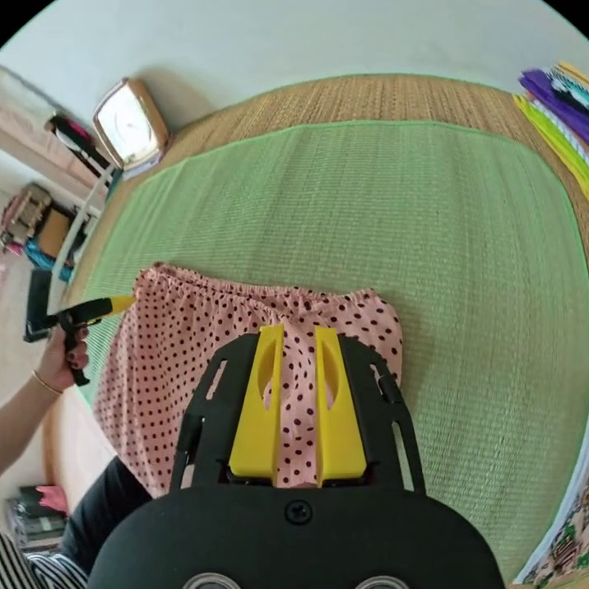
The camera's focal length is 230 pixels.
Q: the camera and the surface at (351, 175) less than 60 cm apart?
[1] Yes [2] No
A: 1
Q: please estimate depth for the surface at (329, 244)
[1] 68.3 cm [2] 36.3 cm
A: 2
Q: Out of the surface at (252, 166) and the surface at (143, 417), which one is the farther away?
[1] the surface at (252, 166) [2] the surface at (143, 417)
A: 1
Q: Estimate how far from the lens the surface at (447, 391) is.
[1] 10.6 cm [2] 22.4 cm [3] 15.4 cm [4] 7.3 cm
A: 2
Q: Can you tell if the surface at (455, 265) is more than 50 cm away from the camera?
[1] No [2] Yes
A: 1
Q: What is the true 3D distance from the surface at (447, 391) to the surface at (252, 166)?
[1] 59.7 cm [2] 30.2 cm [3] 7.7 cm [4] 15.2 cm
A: 1
